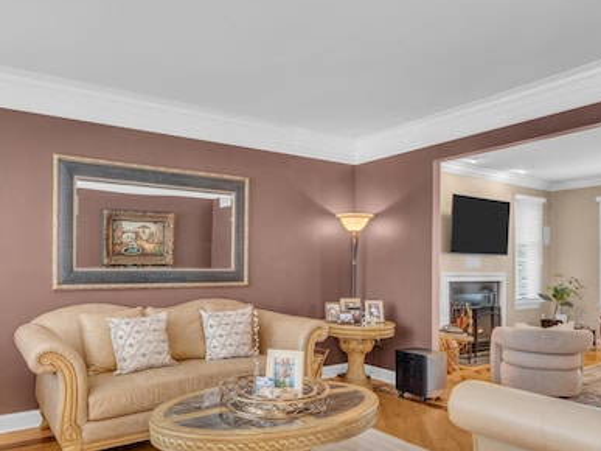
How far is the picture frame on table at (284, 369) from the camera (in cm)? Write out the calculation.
Edge pixels: (287, 349), (287, 396)
True size ≈ 26.1 cm
Apparent size = 396 - 349 = 47 px
Focal length ≈ 480 px
Depth = focal length · true size / apparent size = 480 · 26.1 / 47 = 266.6 cm
